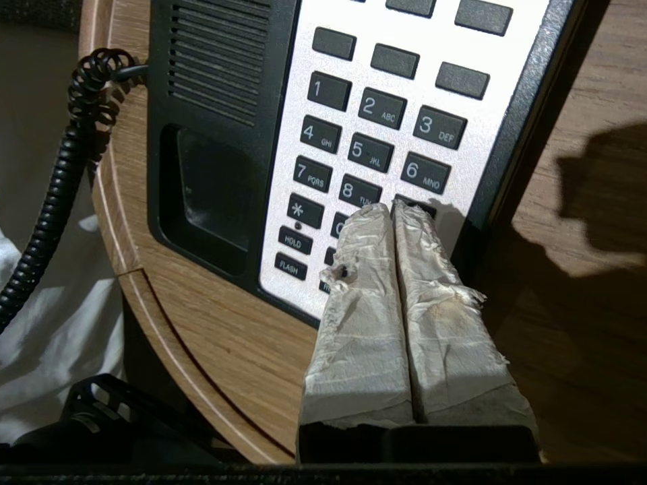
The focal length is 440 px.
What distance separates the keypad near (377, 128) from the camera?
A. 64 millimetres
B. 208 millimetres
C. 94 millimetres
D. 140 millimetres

D

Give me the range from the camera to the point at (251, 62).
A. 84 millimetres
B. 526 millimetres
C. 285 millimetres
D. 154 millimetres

D

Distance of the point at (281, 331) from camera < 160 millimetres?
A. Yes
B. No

B

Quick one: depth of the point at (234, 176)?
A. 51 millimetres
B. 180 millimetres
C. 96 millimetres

B

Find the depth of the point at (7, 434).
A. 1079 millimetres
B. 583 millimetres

B

